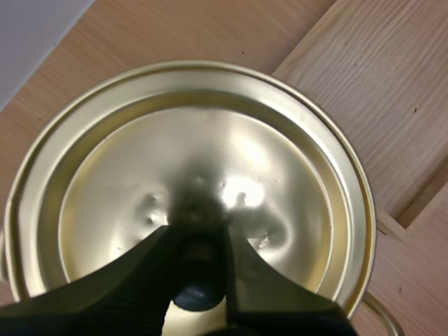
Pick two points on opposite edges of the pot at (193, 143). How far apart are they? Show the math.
True size ≈ 17.2 cm
Edge pixels: (18, 172), (373, 204)
Size in pixels = √((373 − 18)² + (204 − 172)²) = 356 px
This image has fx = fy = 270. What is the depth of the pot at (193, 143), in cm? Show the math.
Distance from the camera = focal length × true size / size in pixels = 270 × 17.2 / 356 = 13.0 cm
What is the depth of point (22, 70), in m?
0.213
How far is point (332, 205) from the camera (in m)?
0.142
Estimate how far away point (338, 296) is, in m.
0.139
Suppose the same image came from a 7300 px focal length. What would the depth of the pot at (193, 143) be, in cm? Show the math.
Distance from the camera = focal length × true size / size in pixels = 7300 × 17.2 / 356 = 352.7 cm
